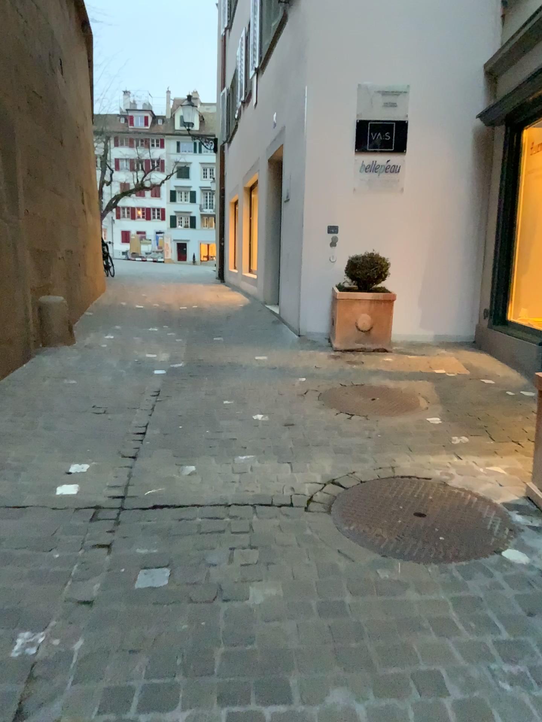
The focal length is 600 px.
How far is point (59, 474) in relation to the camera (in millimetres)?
2863

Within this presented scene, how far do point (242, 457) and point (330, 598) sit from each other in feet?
4.02

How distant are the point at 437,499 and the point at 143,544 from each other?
1275 millimetres

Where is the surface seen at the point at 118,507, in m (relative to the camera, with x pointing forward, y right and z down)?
(2.56, -0.65, 0.66)

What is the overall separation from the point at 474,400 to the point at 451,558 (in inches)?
79.5

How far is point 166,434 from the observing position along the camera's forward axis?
3.39 m

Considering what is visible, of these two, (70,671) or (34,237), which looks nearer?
(70,671)

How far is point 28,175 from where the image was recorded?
4.76m

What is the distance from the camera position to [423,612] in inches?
73.5

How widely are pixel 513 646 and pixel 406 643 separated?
1.00 ft

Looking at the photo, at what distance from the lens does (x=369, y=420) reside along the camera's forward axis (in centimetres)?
366

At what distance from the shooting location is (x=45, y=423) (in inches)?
139

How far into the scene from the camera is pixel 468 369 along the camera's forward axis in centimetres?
478

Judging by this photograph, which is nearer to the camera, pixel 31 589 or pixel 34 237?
pixel 31 589

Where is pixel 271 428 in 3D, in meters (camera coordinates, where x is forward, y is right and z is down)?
(3.51, 0.01, 0.44)

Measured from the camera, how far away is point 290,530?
93.9 inches

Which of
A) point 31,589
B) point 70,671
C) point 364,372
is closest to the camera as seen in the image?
point 70,671

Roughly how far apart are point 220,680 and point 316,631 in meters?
0.32

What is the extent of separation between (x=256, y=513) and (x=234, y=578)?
1.58 ft

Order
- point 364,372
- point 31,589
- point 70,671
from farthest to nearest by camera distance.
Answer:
point 364,372 → point 31,589 → point 70,671

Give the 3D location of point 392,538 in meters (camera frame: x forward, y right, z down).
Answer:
(2.31, 0.47, 0.72)

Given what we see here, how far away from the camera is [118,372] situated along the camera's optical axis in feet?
15.3
